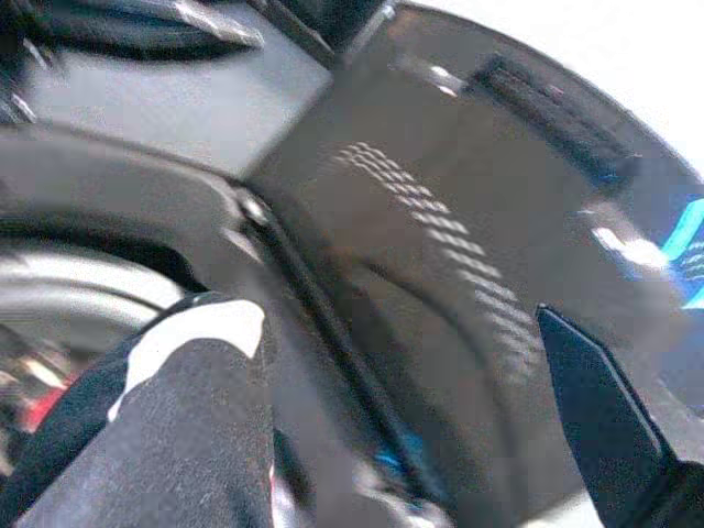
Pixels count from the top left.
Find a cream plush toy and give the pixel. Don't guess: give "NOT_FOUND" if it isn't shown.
NOT_FOUND
Locate the cloth with one point. Don't guess: give "NOT_FOUND" if it isn't shown.
187,422
Let me know the depth of the spot at 255,358. In centimeters, please.
It's 8.1 cm away.
How far is the spot at 454,141 from the spot at 553,65 in centimeters?
approx 9.5 cm
